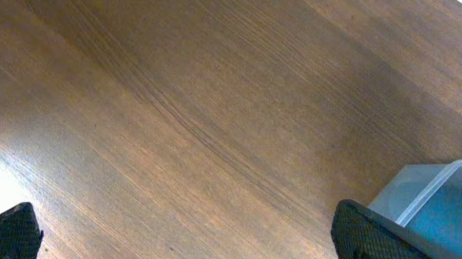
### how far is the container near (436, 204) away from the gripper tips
About 17.7 inches straight-line.

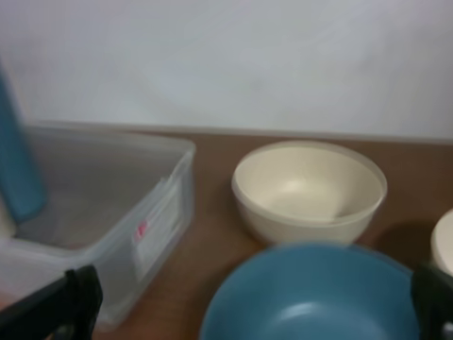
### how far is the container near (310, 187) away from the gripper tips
About 13.8 inches straight-line.

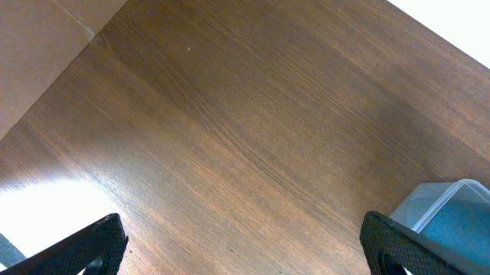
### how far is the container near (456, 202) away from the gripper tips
About 16.8 inches straight-line.

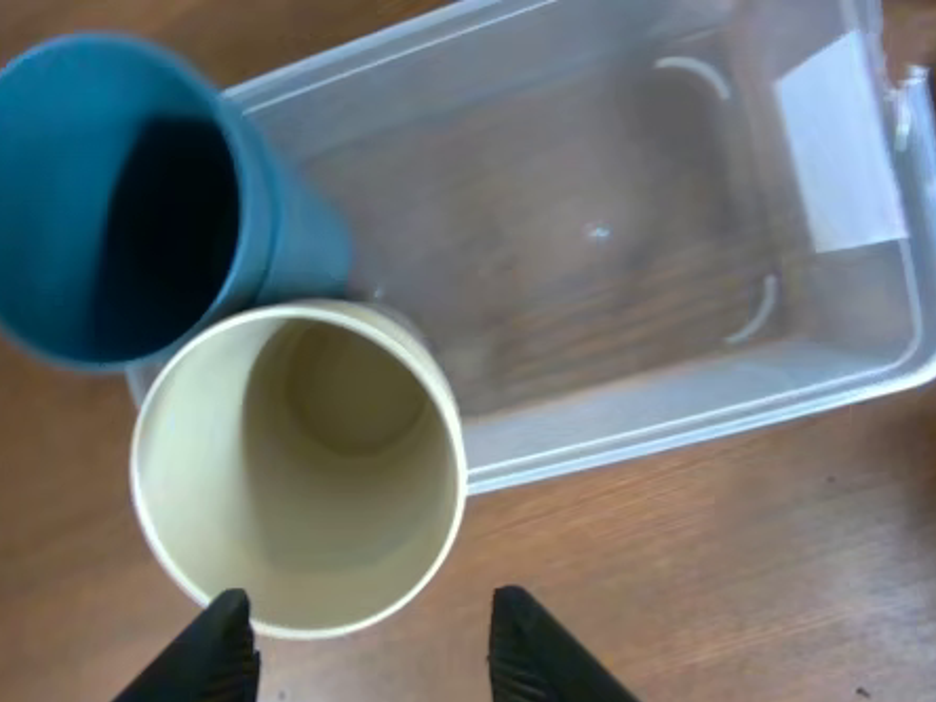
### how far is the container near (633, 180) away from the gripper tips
About 12.5 inches straight-line.

